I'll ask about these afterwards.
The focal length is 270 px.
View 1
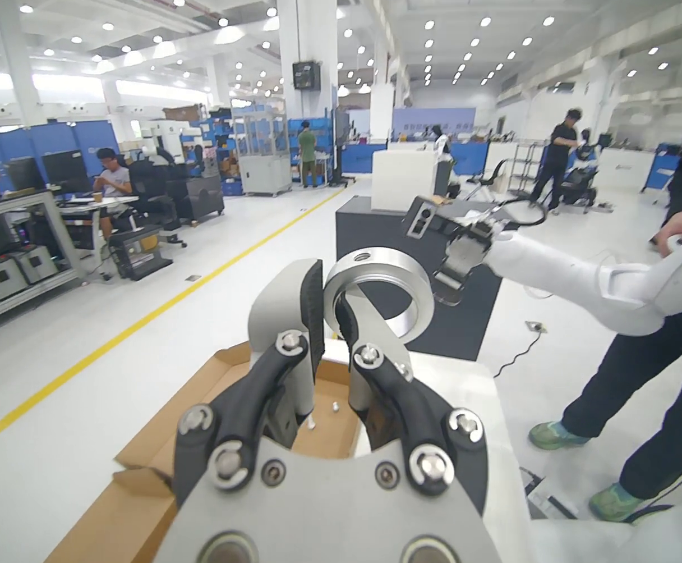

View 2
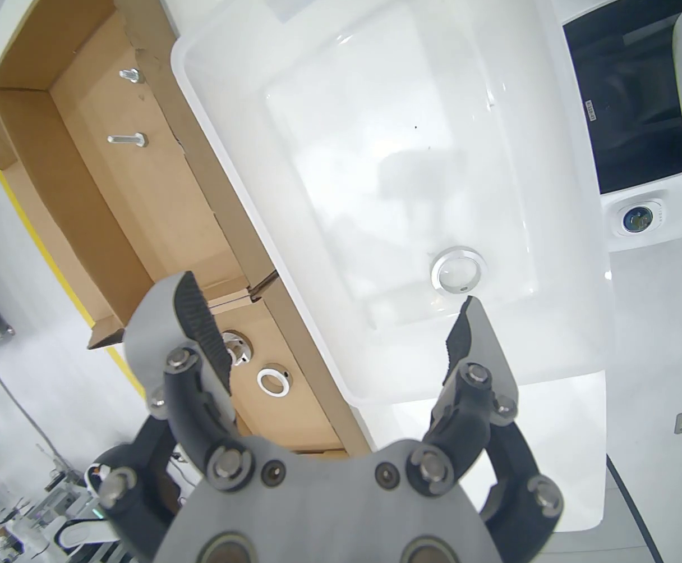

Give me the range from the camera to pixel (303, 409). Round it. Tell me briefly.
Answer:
About 0.4 metres.
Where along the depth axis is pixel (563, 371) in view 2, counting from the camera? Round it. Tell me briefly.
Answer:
Pixel (563, 371) in view 2 sits about 0.2 metres away.
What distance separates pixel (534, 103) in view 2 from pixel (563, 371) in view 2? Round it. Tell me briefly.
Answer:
0.2 metres or so.
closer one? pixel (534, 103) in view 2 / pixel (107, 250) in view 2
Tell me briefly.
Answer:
Pixel (534, 103) in view 2, I think.
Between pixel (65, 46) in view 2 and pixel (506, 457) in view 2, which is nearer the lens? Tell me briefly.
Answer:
pixel (506, 457) in view 2
